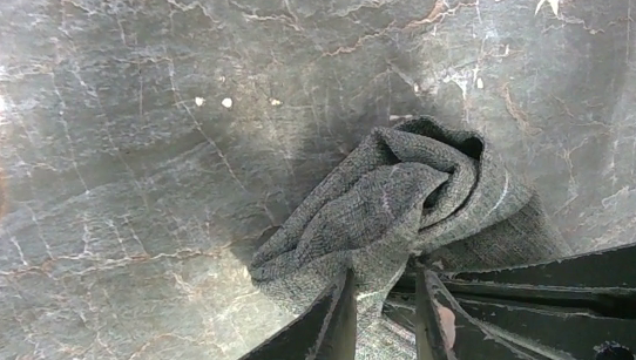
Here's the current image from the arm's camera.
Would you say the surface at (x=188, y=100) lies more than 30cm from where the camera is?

nope

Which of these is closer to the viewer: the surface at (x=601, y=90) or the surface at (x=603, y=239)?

the surface at (x=601, y=90)

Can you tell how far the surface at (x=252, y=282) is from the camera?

16.6cm

